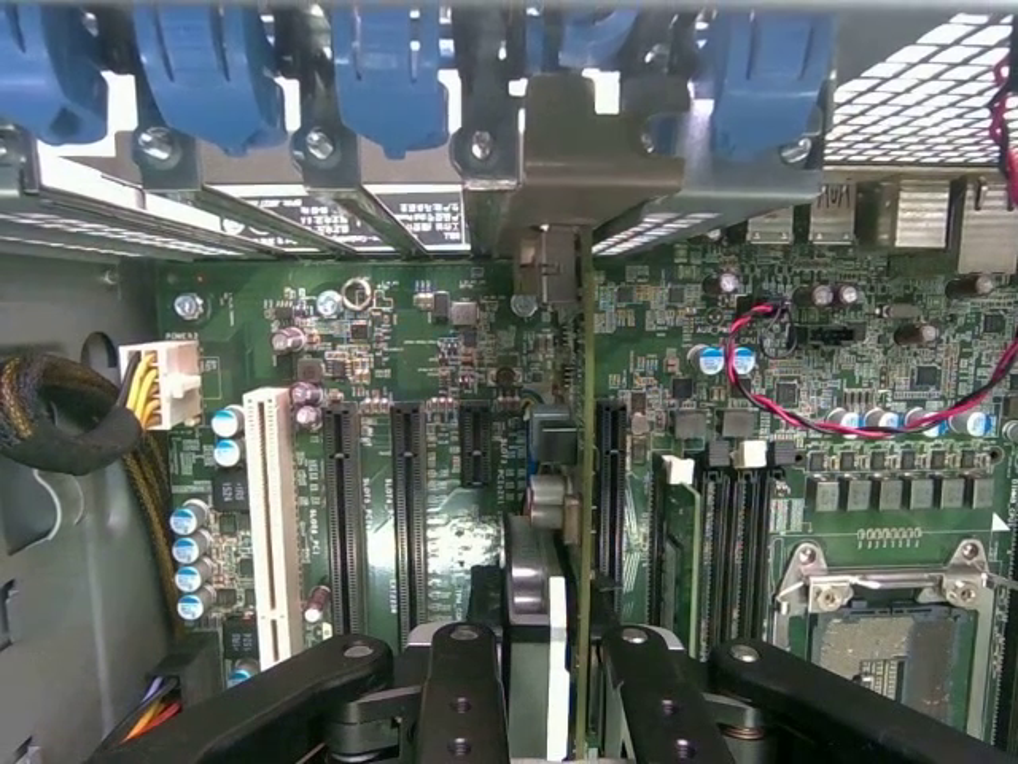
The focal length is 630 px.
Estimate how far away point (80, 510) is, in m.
0.15
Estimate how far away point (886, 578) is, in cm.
20.3
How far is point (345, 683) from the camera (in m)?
0.09
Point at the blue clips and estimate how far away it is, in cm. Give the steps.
Position in the image: (384, 72)
Opposite edges: (338, 87), (436, 77)
Apparent size = √((436 - 338)² + (87 - 77)²) = 99 px
Physical size ≈ 1.1 cm
Distance = focal length · physical size / apparent size = 630 · 1.1 / 99 = 7.0 cm
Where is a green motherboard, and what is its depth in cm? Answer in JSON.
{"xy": [431, 366], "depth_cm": 19.2}
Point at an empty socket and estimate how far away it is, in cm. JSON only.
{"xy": [891, 639], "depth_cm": 20.8}
